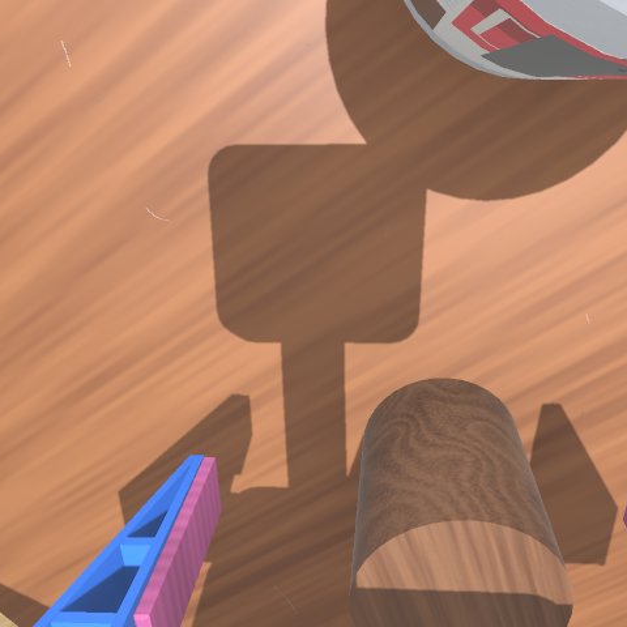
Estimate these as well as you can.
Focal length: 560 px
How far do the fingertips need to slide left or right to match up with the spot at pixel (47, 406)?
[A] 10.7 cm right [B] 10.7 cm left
B
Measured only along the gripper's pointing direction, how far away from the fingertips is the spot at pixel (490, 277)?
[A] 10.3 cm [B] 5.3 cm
B
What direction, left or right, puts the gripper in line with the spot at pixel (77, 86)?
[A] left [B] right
A
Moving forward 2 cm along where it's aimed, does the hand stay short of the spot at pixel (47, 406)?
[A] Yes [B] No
A
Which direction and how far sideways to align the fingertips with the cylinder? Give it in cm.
0.5 cm right
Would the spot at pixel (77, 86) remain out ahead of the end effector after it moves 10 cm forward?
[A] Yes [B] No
B
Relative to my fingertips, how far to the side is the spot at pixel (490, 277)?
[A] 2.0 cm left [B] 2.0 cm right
B
